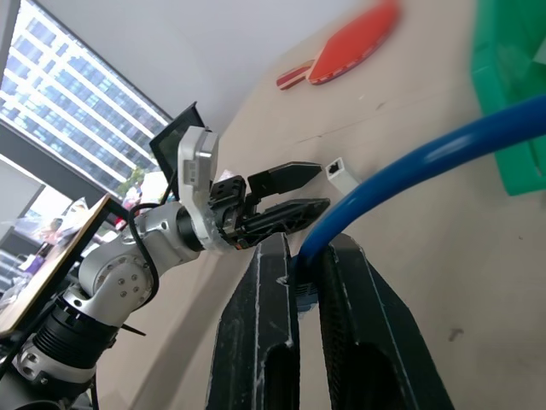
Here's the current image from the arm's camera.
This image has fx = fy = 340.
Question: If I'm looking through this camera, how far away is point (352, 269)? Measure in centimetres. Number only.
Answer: 7.2

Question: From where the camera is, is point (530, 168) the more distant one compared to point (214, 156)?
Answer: no

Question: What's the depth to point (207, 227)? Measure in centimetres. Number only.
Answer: 30.4

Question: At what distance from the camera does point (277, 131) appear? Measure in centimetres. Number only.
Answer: 53.5

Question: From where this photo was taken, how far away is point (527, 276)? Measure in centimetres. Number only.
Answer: 15.7

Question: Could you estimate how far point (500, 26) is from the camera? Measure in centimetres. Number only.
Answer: 18.0

